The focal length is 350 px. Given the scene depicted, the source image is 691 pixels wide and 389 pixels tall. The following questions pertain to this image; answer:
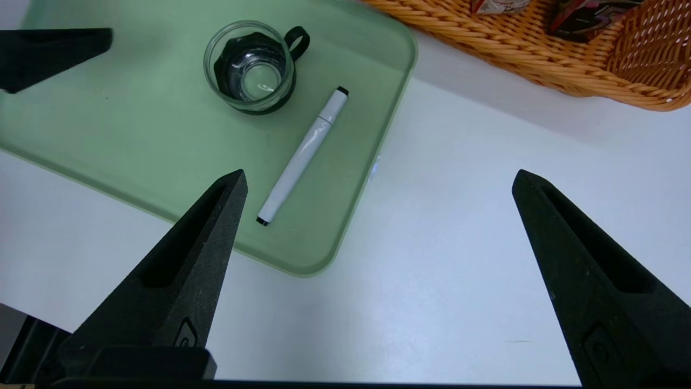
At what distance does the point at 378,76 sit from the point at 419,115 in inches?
2.24

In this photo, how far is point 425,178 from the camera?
0.349 metres

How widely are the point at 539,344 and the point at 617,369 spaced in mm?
319

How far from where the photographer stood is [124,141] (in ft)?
1.150

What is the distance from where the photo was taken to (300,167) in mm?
336

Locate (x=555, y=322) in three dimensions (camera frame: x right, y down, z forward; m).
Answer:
(0.203, 0.123, 0.340)

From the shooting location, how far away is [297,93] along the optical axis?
352 mm

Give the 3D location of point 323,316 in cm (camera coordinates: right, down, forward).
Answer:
(-2.4, 11.7, 34.2)

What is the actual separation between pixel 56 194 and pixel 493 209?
1.442ft

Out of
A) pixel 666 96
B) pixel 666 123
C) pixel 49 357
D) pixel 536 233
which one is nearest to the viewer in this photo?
pixel 536 233

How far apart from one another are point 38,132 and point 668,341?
0.480m

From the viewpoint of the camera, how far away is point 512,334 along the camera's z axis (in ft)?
1.113

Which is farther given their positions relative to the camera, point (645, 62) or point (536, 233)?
point (645, 62)

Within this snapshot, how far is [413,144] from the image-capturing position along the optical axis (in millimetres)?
351

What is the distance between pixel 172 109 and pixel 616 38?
44.8cm

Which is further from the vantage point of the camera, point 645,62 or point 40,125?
point 40,125

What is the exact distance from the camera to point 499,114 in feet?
1.156

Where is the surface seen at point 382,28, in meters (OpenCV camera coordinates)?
(0.035, -0.170, 0.353)

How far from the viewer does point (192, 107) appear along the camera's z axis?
35.2 cm

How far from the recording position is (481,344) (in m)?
0.339

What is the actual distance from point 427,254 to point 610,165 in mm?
205

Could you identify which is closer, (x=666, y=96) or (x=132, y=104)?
(x=666, y=96)

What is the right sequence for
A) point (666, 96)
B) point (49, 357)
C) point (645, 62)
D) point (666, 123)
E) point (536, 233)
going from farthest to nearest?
point (49, 357) > point (666, 123) > point (645, 62) > point (666, 96) > point (536, 233)
